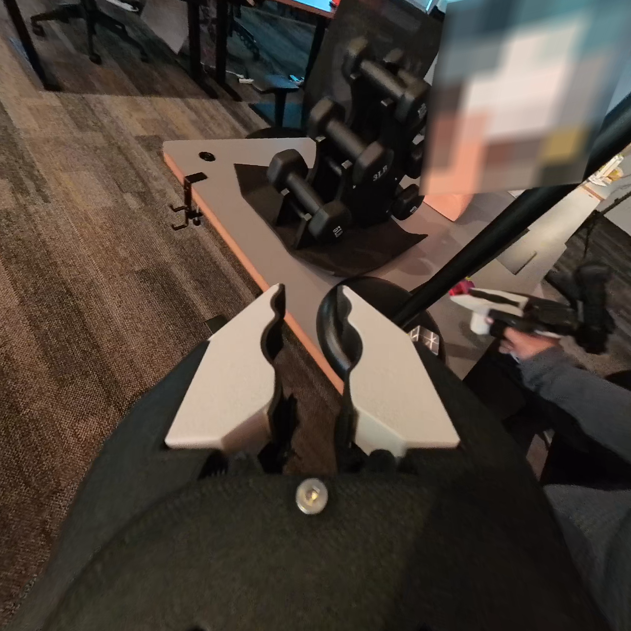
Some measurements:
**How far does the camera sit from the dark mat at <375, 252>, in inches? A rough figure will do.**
Approx. 23 inches.

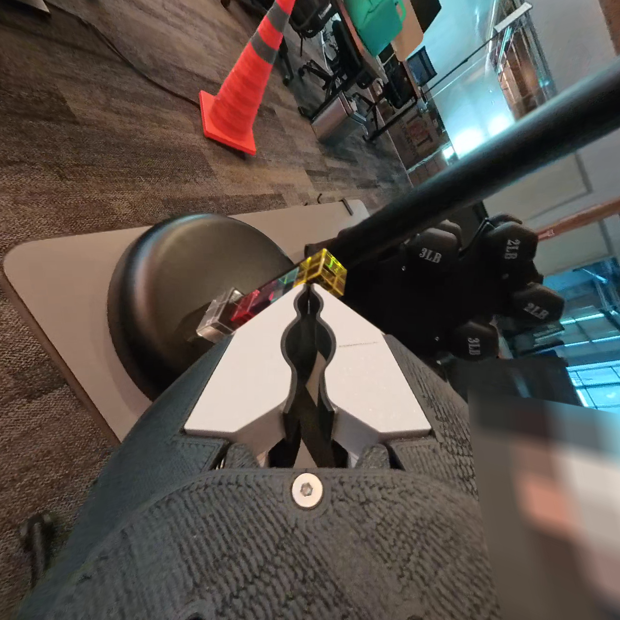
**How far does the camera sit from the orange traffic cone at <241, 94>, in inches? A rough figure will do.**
Approx. 50 inches.

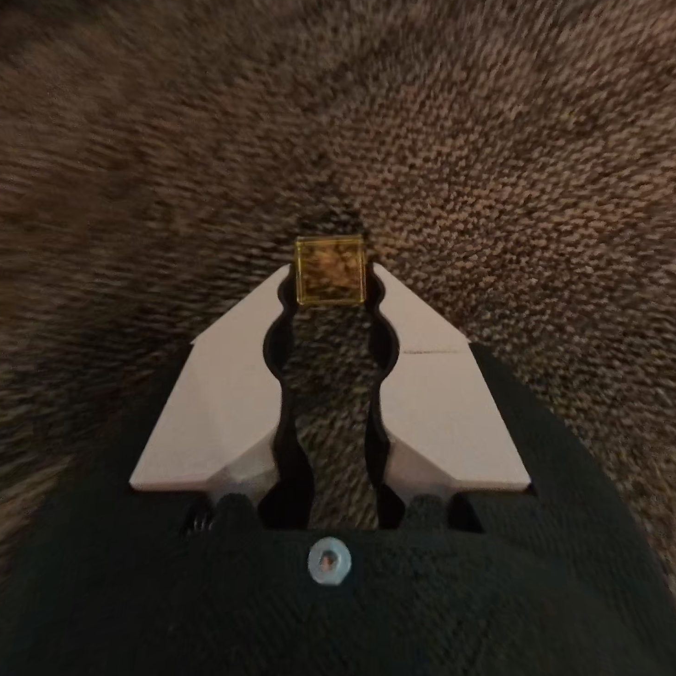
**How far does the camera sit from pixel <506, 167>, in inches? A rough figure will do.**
Approx. 10 inches.

